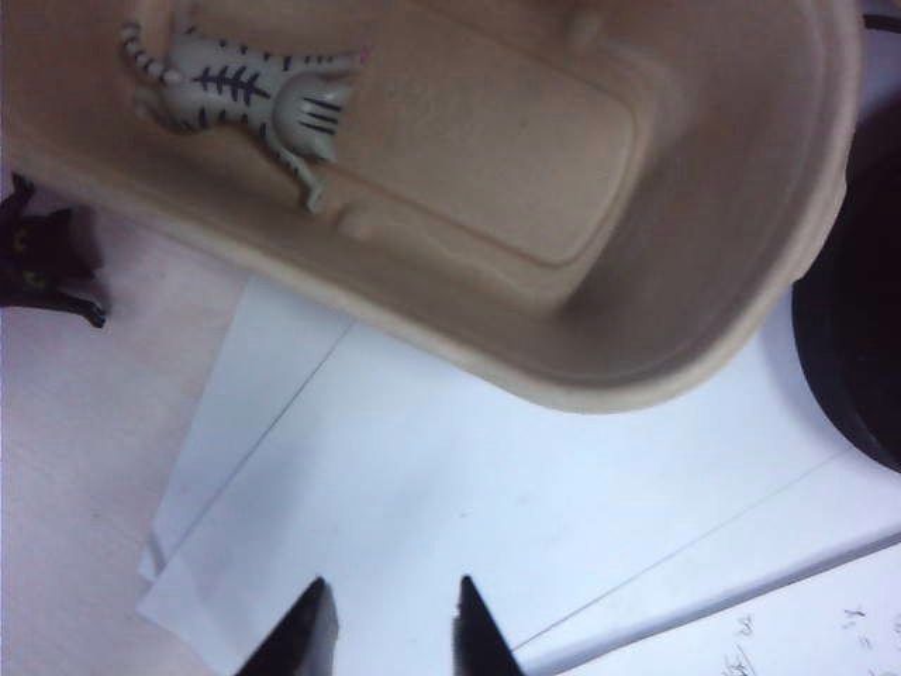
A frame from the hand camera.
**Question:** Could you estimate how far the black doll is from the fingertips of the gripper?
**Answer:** approximately 14.0 cm

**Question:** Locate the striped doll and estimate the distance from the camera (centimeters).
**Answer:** (x=247, y=85), 16.0 cm

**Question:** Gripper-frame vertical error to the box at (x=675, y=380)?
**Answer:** 0.4 cm up

